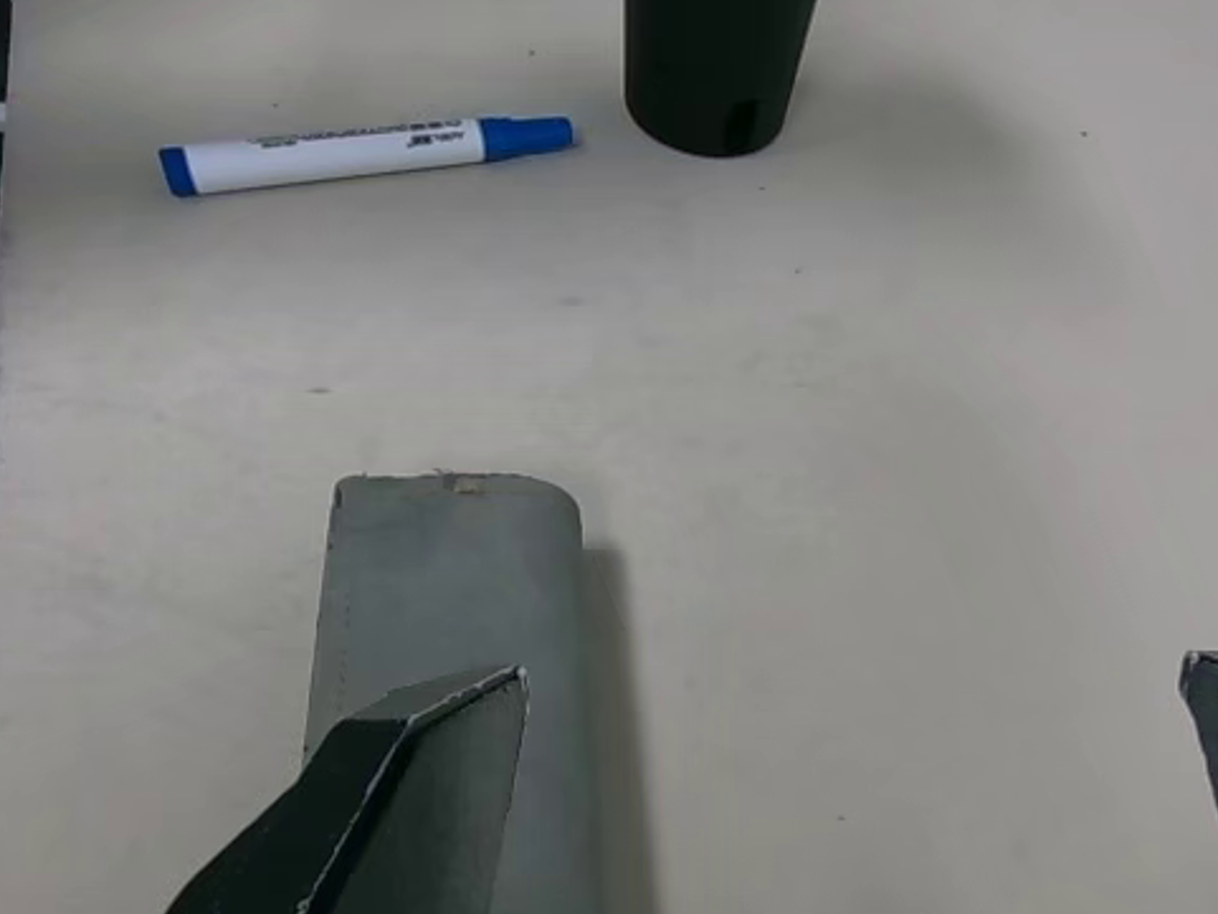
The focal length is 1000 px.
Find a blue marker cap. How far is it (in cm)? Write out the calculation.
Position in the image: (510, 135)
Endpoints: (484, 139), (573, 139)
Size in the image = 573 − 484 = 89 px
Real size ≈ 2.8 cm
Distance = focal length × real size ÷ size in the image = 1000 × 2.8 ÷ 89 = 31.5 cm
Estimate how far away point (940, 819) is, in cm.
21.7
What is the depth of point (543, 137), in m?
0.317
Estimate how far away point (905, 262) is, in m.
0.323
